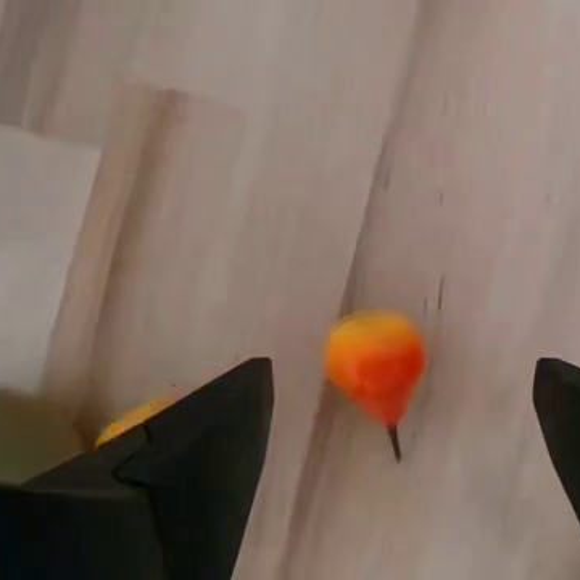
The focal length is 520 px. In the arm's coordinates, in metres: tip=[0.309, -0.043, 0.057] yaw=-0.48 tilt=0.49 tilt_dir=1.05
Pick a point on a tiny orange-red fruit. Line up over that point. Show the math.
Tiny orange-red fruit: pixel (374, 361)
Going straight down, the gripper lands at: (394, 380)
Offset right in the image ≈ -0.005 m
Offset up in the image ≈ 0.006 m
Image right, in the arm's axes = (cos(yaw), sin(yaw)) = (cos(-0.48), sin(-0.48)) = (0.887, -0.462)
Image up, in the arm's axes = (-sin(yaw), cos(yaw)) = (0.462, 0.887)
Move = offset right × image right + offset up × image up = -0.005 × (0.887, -0.462) + 0.006 × (0.462, 0.887) = (-0.002, 0.008) m
New position = tip + move = (0.309, -0.043) + (-0.002, 0.008) = (0.307, -0.035) m
Length of the move = √((-0.002)² + 0.008²) = 0.008 m
Lined up before moving (within 0.02 m)? 0.008 < 0.02, so yes
